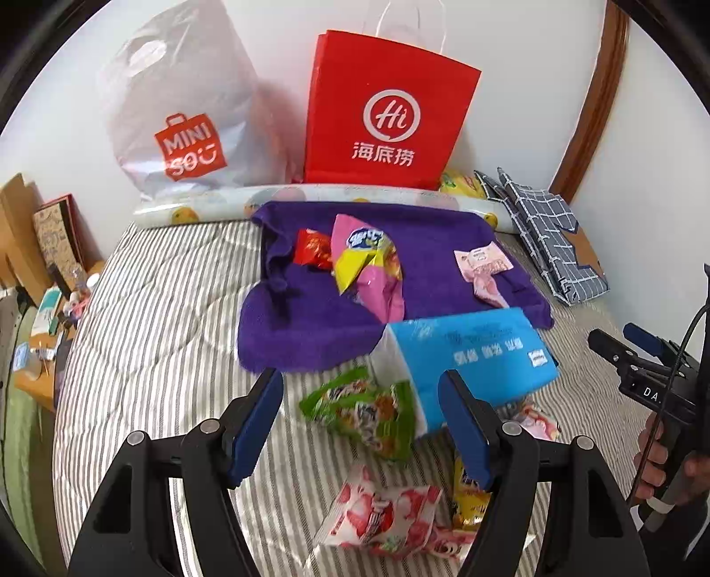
Question: how far apart the spot at pixel (292, 71) and the spot at pixel (169, 408)
I need it in mm. No need to be exact. Answer in JSON.
Answer: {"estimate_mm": 498}

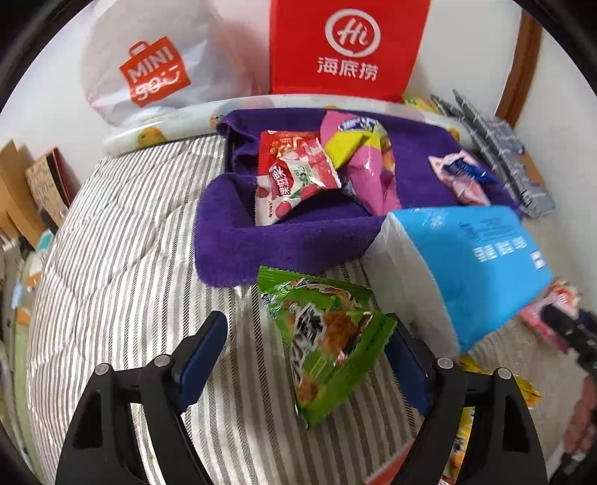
Question: how far apart the spot at pixel (459, 122) and the spot at pixel (253, 157)
I need it in mm. No need to be exact. Answer in JSON.
Answer: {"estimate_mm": 420}

